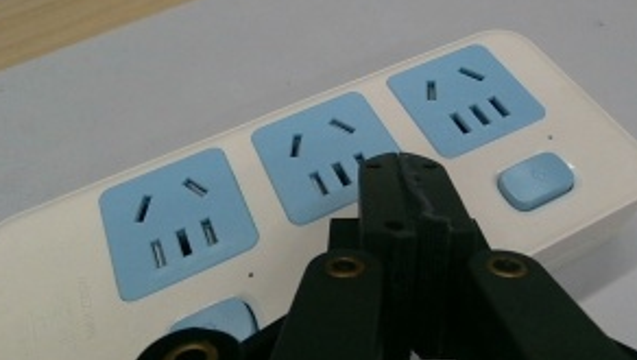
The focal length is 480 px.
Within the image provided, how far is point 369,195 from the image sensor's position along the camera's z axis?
88 mm

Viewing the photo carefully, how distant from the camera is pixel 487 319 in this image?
65 mm

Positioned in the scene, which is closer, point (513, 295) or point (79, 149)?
point (513, 295)

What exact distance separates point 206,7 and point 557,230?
179mm

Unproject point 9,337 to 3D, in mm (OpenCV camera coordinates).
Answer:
(-68, 35, 110)

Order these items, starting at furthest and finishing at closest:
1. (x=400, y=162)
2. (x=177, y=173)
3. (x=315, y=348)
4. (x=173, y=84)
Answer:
(x=173, y=84) → (x=177, y=173) → (x=400, y=162) → (x=315, y=348)

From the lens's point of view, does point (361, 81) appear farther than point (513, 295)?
Yes

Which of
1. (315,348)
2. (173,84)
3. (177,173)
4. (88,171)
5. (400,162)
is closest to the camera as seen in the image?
(315,348)

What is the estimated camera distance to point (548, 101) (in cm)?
12.6

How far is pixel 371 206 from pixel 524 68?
0.262 ft

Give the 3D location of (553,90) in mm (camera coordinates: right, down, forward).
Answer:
(66, -25, 128)

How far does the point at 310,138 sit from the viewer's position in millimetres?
129

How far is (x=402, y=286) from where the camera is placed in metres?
0.08

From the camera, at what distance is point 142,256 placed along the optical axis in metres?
0.12

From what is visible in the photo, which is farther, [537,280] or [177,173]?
[177,173]

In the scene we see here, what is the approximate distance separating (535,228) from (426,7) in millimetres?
127

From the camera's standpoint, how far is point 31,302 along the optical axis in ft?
0.37

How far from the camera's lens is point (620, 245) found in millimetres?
130

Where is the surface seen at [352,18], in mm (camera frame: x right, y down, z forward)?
(15, -69, 202)

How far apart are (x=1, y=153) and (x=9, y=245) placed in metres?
0.08

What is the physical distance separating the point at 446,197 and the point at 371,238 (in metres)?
0.02

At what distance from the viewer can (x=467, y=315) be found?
0.07m

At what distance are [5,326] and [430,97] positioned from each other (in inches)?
4.64
